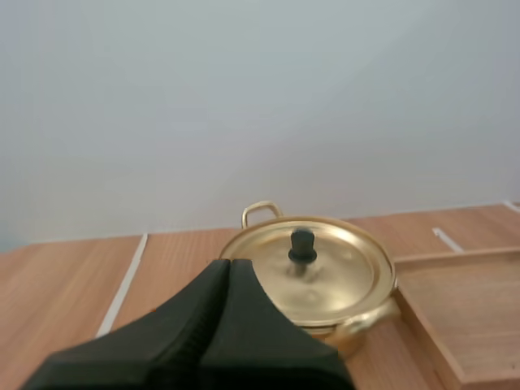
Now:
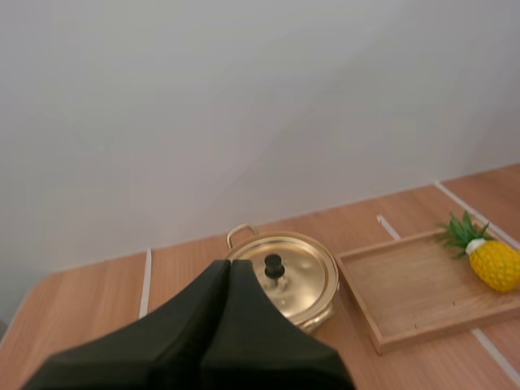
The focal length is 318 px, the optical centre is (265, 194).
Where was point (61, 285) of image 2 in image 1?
[33, 257]
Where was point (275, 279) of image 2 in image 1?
[303, 265]
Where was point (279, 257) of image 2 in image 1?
[312, 237]
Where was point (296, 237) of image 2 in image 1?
[334, 224]
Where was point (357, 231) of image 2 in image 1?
[408, 242]
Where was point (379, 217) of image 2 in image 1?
[435, 229]
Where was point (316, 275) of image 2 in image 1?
[360, 270]
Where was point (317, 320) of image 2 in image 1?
[369, 317]
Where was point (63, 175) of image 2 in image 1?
[63, 118]
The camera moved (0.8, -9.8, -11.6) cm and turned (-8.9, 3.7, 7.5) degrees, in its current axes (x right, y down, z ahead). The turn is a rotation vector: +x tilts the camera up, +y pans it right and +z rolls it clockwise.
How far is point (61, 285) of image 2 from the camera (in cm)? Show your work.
In image 1: (33, 257)
Lens distortion: small
Without the rotation = (33, 257) rotated by (8.9, -3.7, -7.5) degrees = (14, 240)
Disparity in x = 14 − 61 = -47 px
Pixels from centre = 14 − 265 = -251 px
Depth = (focal length × move right − pixels from centre × move ahead) / disparity = (318 × 0.8 − (-251) × (-11.6)) / (-47) = (254.4 − 2911.6) / (-47) = -2657.2 / (-47) = 56.5 cm
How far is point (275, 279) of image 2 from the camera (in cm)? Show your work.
In image 1: (303, 265)
Lens distortion: small
Without the rotation = (303, 265) rotated by (8.9, -3.7, -7.5) degrees = (287, 210)
Disparity in y = 210 − 279 = -69 px
Pixels from centre = 210 − 194 = 16 px
Depth = (focal length × move down − pixels from centre × move ahead) / disparity = (318 × (-9.8) − 16 × (-11.6)) / (-69) = (-3116.4 − (-185.6)) / (-69) = -2930.8 / (-69) = 42.5 cm
